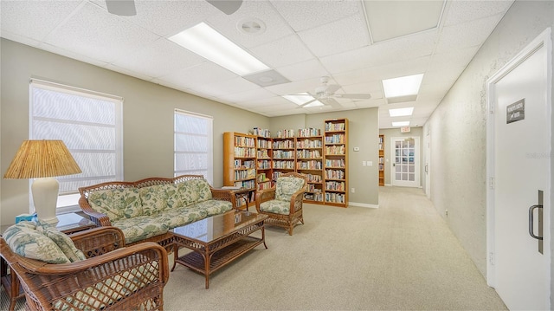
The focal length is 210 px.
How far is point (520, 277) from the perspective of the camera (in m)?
1.60

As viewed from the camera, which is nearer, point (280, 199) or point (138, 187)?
point (138, 187)

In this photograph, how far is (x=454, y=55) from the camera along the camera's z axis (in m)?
2.49

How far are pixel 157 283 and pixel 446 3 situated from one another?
310 cm

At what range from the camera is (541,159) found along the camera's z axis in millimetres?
1358

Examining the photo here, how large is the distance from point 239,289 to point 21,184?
266cm

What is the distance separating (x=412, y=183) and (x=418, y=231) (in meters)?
5.88

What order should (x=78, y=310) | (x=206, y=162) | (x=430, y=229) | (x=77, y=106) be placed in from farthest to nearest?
(x=206, y=162) > (x=430, y=229) > (x=77, y=106) > (x=78, y=310)

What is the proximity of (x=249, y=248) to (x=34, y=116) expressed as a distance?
294 centimetres

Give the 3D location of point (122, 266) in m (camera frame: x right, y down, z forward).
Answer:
(-1.05, 0.75, 1.41)

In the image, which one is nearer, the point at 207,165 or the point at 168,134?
the point at 168,134

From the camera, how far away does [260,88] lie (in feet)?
12.6

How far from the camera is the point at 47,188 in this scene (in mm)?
2033

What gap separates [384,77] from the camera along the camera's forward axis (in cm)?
322

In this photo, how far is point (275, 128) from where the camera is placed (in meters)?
6.57

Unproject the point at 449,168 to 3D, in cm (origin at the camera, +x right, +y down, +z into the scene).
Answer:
(306, 23, 366)

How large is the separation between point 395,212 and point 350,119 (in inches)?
101

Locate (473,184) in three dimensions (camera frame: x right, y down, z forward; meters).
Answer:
(2.36, 0.34, 2.49)

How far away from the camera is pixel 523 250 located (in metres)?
1.57

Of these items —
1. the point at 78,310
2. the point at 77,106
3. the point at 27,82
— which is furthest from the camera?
the point at 77,106

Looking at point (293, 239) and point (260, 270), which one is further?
point (293, 239)

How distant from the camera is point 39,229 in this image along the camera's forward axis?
135 cm

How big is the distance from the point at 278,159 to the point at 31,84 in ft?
16.2
